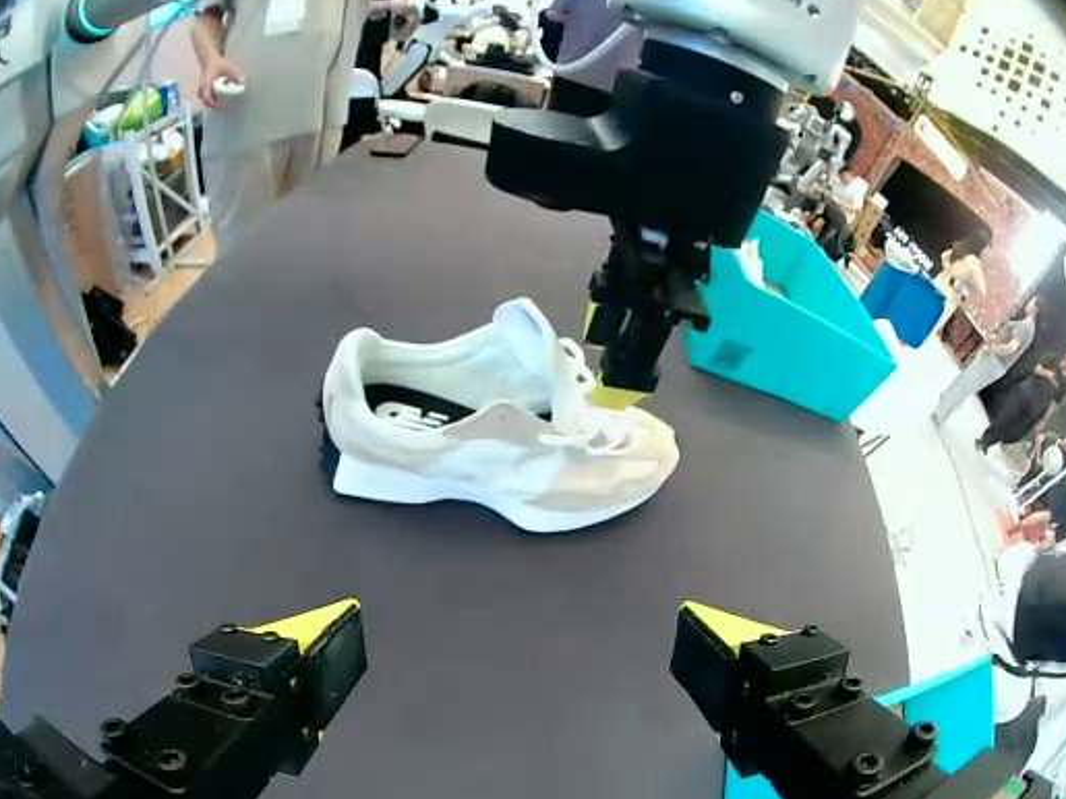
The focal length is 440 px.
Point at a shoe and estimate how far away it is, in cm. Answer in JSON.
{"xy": [481, 417], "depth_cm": 25.6}
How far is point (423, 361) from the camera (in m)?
0.311
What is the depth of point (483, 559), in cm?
32.1
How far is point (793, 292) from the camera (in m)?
0.695
